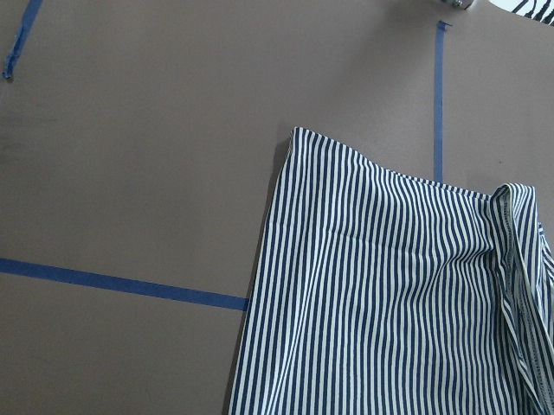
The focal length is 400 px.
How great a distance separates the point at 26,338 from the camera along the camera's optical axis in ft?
0.92

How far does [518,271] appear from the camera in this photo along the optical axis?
37.3 centimetres

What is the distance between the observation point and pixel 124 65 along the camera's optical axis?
0.36 meters

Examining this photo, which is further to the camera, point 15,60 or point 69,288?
point 15,60

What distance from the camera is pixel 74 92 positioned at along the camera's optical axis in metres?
0.34

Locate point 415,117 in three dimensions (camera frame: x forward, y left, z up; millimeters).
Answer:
(413, -141, 95)

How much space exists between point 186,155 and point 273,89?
0.11m

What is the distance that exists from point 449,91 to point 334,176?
0.592ft

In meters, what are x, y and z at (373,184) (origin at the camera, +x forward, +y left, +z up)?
(0.370, -0.088, 0.023)

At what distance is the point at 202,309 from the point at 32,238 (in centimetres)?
13.6

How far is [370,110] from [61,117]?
0.924 feet

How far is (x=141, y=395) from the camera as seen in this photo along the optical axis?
0.934ft

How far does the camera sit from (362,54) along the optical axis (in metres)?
0.42

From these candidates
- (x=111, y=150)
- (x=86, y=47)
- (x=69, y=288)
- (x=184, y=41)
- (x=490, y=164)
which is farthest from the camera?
(x=490, y=164)

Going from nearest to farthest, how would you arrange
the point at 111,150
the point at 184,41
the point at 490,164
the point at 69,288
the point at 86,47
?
the point at 69,288 → the point at 111,150 → the point at 86,47 → the point at 184,41 → the point at 490,164

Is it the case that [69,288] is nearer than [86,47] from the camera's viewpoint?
Yes

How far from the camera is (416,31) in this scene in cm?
44.9

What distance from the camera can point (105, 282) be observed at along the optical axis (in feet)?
0.99

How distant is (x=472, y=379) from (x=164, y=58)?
0.39 metres

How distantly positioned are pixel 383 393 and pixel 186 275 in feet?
0.60

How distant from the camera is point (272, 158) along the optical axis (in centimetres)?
36.3

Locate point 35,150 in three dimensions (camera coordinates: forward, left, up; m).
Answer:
(0.318, 0.191, 0.047)

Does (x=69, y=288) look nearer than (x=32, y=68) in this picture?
Yes
